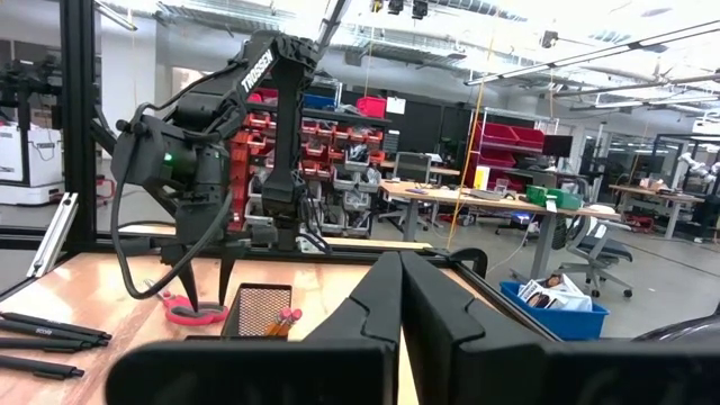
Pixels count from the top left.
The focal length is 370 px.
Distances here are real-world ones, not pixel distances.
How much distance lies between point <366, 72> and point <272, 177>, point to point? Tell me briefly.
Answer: Straight-line distance, point <366, 72> to point <272, 177>: 4608 millimeters.
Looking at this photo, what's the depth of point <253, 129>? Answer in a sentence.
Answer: From the viewpoint of this photo, point <253, 129> is 2325 millimeters away.
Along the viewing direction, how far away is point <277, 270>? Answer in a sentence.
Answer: The picture puts point <277, 270> at a depth of 665 millimeters.
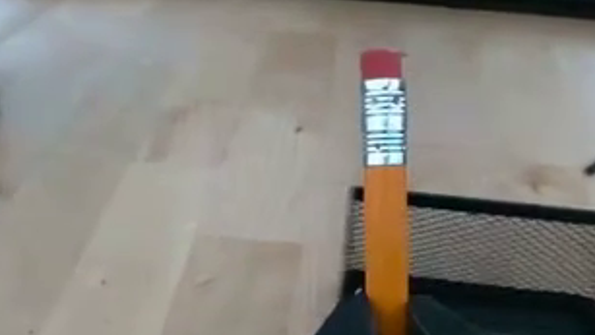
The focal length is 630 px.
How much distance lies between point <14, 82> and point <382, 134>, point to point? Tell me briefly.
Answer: Straight-line distance, point <14, 82> to point <382, 134>: 349 millimeters.
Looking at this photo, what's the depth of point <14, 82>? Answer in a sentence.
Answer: From the viewpoint of this photo, point <14, 82> is 395 millimeters away.
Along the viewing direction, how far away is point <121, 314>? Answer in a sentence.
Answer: The picture puts point <121, 314> at a depth of 252 millimeters.
